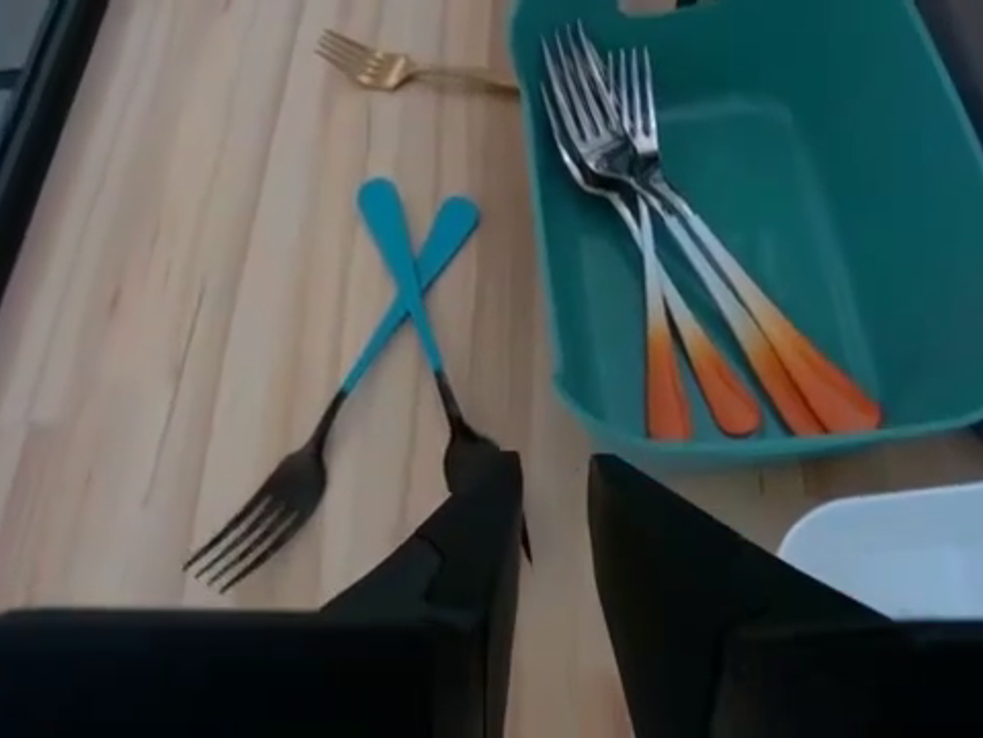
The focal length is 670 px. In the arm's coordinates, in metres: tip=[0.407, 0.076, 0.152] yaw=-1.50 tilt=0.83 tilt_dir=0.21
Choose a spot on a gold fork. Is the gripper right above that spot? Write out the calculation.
Gold fork: pixel (381, 66)
Going straight down, the gripper lands at: (596, 613)
Gap right in the image ≈ -0.099 m
Gap up in the image ≈ 0.287 m
Image right, in the arm's axes = (cos(yaw), sin(yaw)) = (cos(-1.50), sin(-1.50)) = (0.071, -0.997)
Image up, in the arm's axes = (-sin(yaw), cos(yaw)) = (0.997, 0.071)
Move = gap right * image right + gap up * image up = -0.099 * (0.071, -0.997) + 0.287 * (0.997, 0.071) = (0.279, 0.119) m
Goal = tip + move = (0.407, 0.076) + (0.279, 0.119) = (0.686, 0.195) m
Distance to move = sqrt(0.279^2 + 0.119^2) = 0.303 m
Lined up (within 0.02 m)? 0.303 >= 0.02, so no
